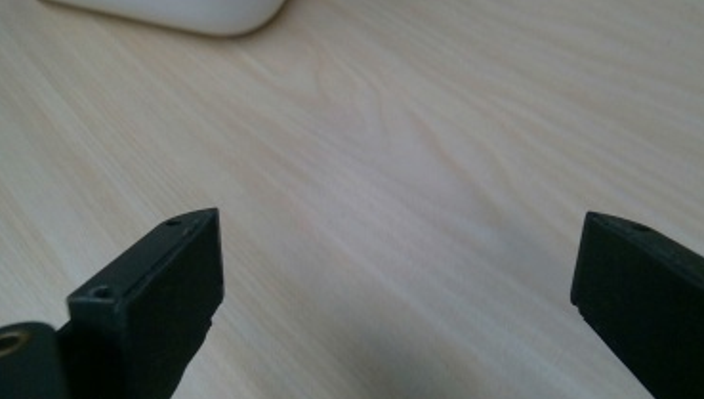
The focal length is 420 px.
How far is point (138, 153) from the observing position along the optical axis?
7.30 inches

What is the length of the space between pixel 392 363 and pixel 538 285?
0.206ft

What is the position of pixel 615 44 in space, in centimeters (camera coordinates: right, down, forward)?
(13.9, -8.2, 21.6)

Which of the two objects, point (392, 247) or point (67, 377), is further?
point (392, 247)

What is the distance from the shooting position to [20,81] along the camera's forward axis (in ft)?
0.679

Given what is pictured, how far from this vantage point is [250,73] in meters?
0.208

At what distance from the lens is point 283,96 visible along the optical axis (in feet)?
0.657

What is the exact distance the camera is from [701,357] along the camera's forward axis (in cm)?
6.3

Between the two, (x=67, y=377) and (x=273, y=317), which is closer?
(x=67, y=377)

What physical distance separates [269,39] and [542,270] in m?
0.173

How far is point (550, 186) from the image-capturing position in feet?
0.575

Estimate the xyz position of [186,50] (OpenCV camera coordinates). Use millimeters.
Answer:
(-87, -78, 216)

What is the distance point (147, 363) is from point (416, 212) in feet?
0.399

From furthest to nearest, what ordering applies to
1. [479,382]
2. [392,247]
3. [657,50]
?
1. [657,50]
2. [392,247]
3. [479,382]

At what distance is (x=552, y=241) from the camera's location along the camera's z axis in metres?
0.163

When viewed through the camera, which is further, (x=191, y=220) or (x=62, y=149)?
(x=62, y=149)

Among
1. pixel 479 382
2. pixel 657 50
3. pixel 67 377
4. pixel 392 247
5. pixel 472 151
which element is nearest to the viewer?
pixel 67 377

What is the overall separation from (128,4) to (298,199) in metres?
0.137

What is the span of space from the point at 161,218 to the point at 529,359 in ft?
0.490

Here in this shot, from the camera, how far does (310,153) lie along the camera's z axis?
7.26 inches

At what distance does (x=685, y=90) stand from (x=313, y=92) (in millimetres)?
183

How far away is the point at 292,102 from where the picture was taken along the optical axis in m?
0.198

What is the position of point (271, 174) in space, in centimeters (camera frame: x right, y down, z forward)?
(-3.4, -1.1, 17.9)
